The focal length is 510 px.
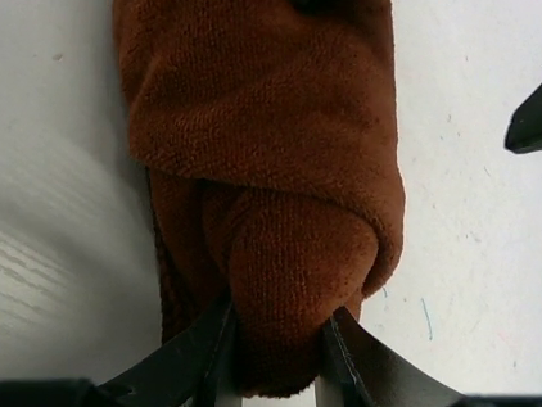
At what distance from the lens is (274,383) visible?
4.67 inches

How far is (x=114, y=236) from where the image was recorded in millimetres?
149

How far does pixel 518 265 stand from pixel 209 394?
1.214ft

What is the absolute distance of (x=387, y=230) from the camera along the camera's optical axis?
0.127m

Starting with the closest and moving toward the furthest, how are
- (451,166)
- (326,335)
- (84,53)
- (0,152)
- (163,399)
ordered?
(163,399) < (326,335) < (0,152) < (84,53) < (451,166)

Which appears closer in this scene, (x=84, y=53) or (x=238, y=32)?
(x=238, y=32)

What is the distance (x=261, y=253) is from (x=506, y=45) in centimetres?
40.3

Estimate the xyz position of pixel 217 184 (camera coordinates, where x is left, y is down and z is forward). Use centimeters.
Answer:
(1.3, -0.5, 12.5)

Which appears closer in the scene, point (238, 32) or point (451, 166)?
point (238, 32)

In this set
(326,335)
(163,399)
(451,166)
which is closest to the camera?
(163,399)

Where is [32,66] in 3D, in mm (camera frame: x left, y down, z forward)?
(64, -37, 140)

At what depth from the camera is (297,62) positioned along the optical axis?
0.409ft

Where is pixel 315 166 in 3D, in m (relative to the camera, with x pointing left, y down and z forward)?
(-0.010, -0.009, 0.119)

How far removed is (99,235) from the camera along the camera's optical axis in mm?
146

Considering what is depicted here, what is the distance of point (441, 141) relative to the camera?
1.033 ft

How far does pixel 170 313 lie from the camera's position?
15.3 cm

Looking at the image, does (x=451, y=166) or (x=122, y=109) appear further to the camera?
(x=451, y=166)

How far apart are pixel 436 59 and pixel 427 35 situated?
1.6 centimetres

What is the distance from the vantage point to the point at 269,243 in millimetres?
116

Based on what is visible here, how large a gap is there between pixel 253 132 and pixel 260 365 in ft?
0.180

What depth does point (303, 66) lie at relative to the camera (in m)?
0.125

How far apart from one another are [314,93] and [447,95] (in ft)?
0.772

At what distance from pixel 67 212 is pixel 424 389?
0.107 metres
